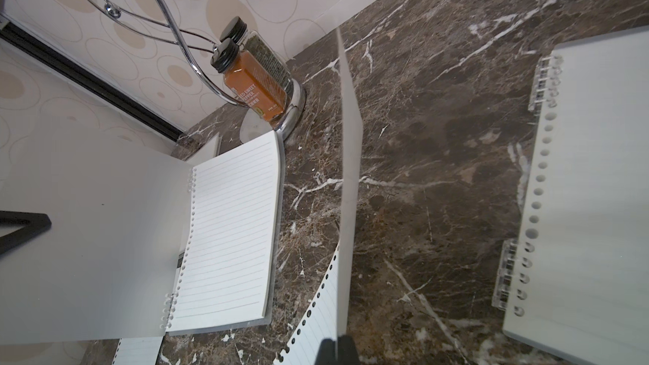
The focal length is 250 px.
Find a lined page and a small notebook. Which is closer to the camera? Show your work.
Lined page: pixel (224, 273), depth ≈ 34.1 cm
Small notebook: pixel (602, 288), depth ≈ 14.1 cm
Comparison: 14.1 < 34.1
Closer: small notebook
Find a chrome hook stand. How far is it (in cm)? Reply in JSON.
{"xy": [282, 131], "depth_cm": 39.4}
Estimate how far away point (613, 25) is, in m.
0.19
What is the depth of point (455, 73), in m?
0.26
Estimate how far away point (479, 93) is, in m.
0.23
